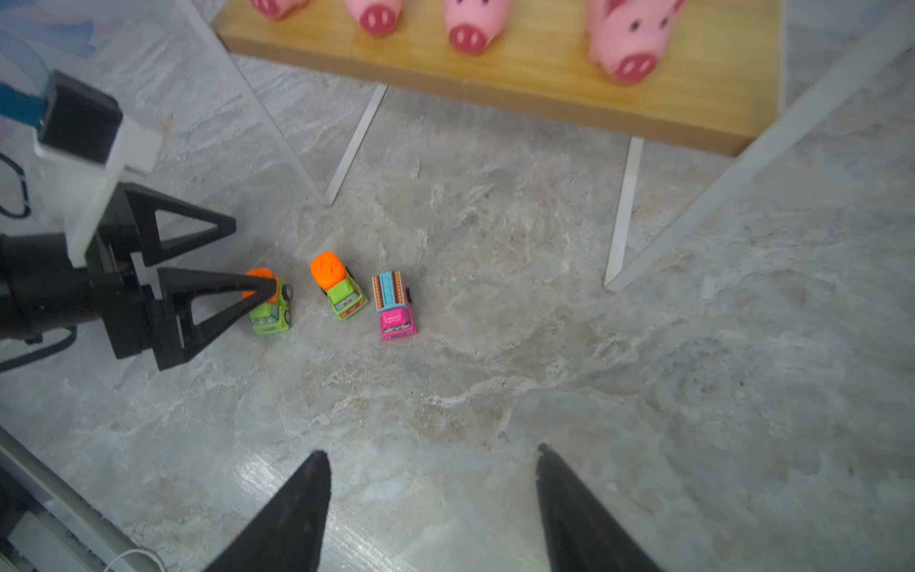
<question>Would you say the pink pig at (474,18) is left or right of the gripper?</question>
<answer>right</answer>
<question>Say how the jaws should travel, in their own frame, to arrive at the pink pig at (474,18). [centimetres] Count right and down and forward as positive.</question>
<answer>+2.1, -12.2, +11.6</answer>
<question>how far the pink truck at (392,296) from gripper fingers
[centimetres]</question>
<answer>17.6</answer>
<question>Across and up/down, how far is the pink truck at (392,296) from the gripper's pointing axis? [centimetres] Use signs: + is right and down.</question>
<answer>-3.1, +3.9</answer>
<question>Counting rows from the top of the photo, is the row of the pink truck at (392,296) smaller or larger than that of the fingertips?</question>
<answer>smaller</answer>
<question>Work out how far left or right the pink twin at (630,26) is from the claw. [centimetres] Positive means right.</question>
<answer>+8.0</answer>
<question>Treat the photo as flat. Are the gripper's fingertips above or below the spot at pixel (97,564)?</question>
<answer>above</answer>
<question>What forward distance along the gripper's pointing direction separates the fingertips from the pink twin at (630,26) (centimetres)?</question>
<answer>9.4</answer>
